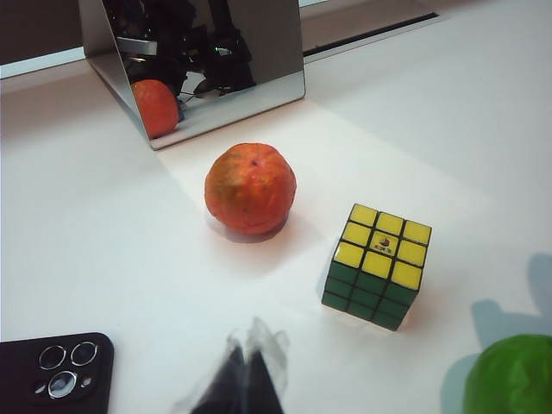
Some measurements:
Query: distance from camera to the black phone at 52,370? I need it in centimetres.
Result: It's about 24.6 cm away.
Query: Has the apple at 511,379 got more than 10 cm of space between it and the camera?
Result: Yep.
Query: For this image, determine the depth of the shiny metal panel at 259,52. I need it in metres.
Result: 0.418 m or so.
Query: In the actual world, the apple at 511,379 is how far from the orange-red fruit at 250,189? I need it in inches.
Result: Best guess: 8.0 in.
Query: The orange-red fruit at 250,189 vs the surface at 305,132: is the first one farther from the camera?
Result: Nope.
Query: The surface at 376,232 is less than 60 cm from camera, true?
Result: Yep.
